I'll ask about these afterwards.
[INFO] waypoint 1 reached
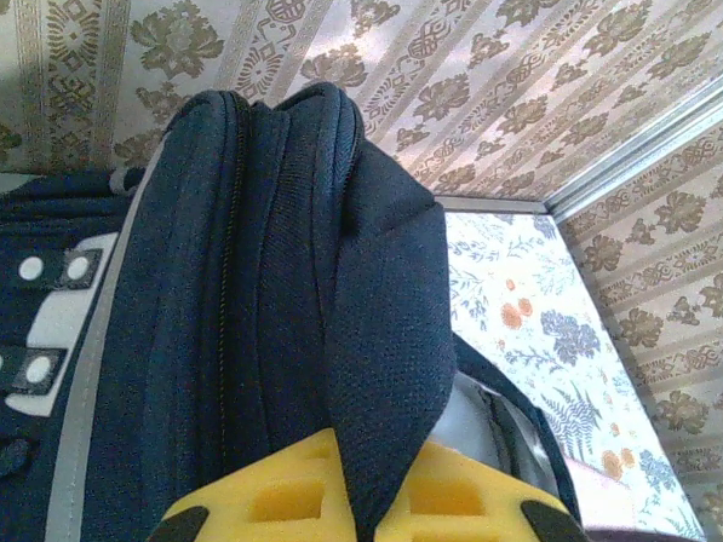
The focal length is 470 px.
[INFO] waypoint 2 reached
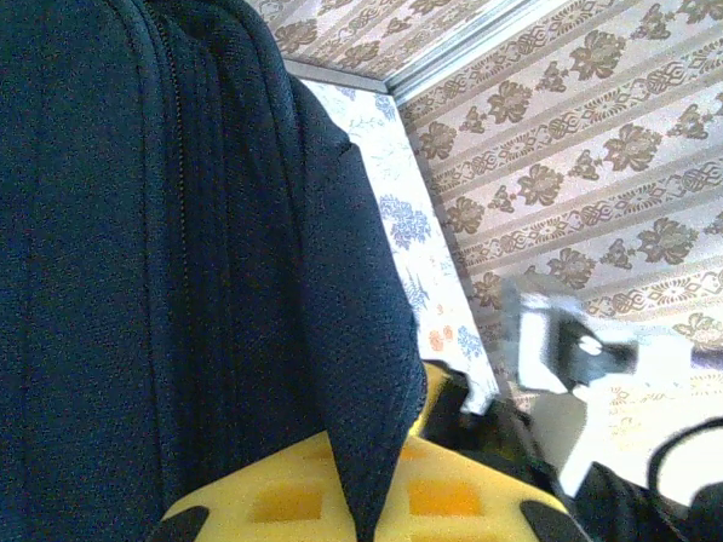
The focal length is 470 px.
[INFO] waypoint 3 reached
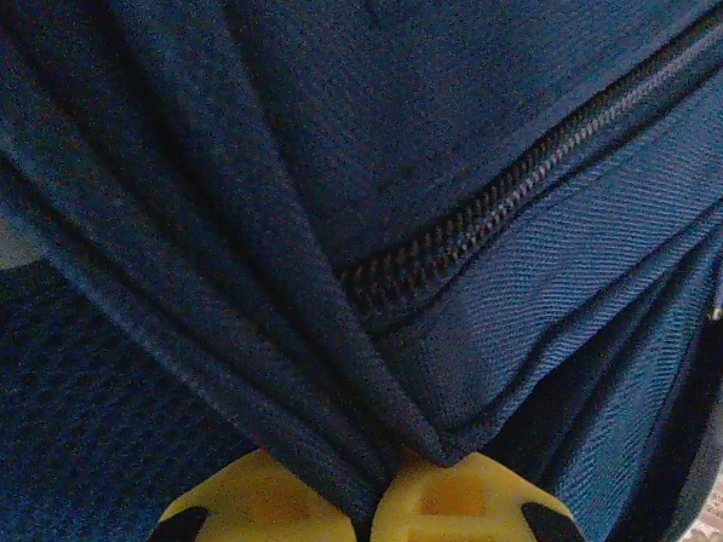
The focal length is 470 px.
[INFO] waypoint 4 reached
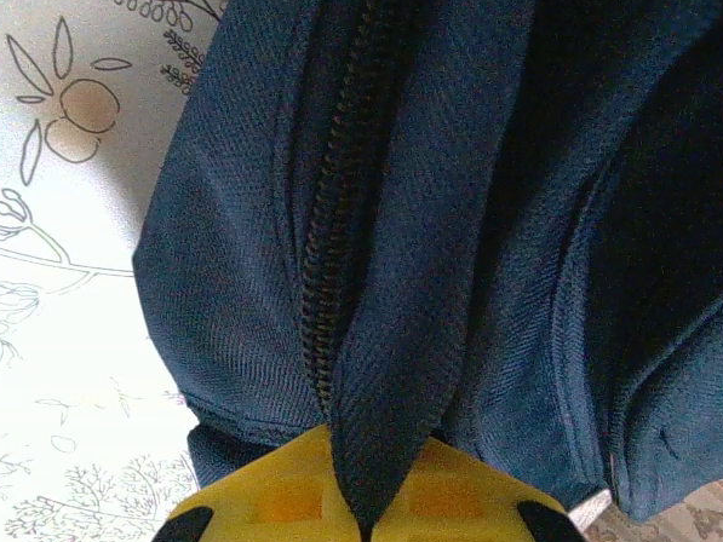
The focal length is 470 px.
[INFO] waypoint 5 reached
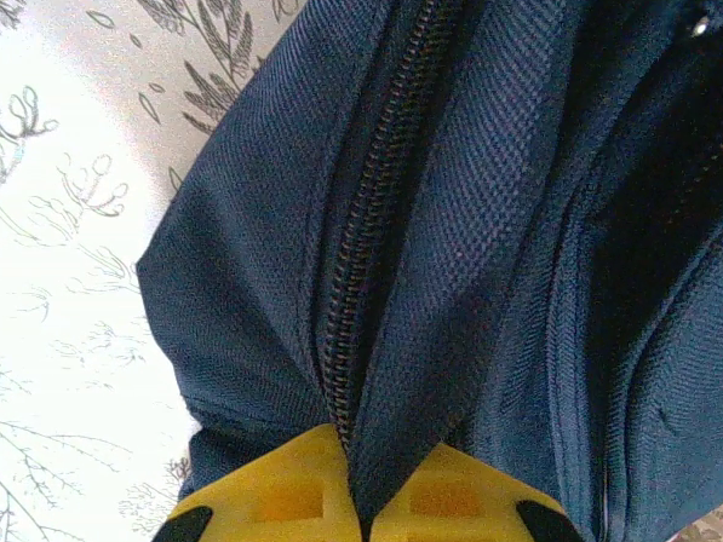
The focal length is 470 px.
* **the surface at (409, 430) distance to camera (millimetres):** 69
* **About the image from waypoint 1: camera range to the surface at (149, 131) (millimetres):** 440
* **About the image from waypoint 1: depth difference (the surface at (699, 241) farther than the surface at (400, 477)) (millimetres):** 644
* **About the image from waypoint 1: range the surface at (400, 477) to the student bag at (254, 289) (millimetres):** 66
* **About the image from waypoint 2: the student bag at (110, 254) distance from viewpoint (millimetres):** 96
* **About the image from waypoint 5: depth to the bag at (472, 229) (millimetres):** 64
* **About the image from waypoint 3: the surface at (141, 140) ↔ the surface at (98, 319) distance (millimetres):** 30
